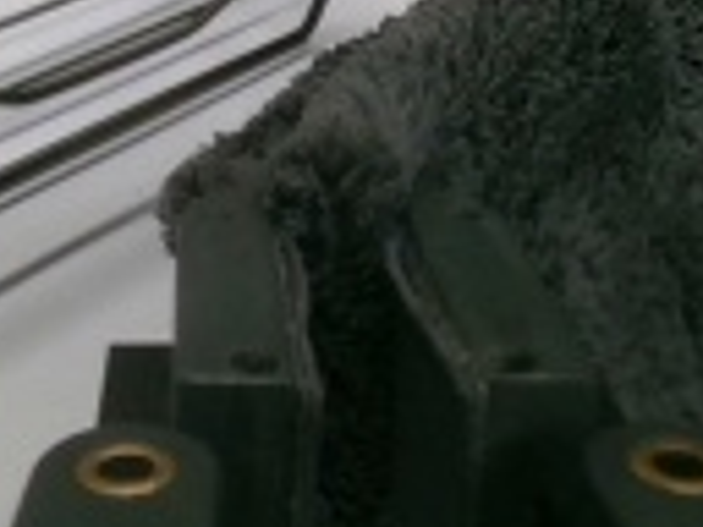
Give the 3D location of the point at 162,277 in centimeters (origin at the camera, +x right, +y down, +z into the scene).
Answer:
(-4.5, 0.3, 27.6)

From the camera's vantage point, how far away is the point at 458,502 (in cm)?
7.8

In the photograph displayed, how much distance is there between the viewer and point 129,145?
0.301m

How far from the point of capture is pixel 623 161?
15.6cm

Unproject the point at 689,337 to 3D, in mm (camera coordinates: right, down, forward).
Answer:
(44, 10, 164)

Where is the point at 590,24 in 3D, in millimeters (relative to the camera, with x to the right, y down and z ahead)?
(29, -29, 148)

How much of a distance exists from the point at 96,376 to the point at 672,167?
138 mm

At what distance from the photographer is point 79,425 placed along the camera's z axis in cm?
24.3

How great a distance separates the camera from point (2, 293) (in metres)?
0.260

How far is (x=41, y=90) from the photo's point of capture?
11.85 inches

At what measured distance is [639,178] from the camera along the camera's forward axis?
159 mm

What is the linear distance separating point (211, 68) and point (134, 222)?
0.065m

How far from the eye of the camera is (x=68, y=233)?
0.276 meters

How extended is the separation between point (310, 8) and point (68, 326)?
133mm

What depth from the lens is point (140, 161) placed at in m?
0.298
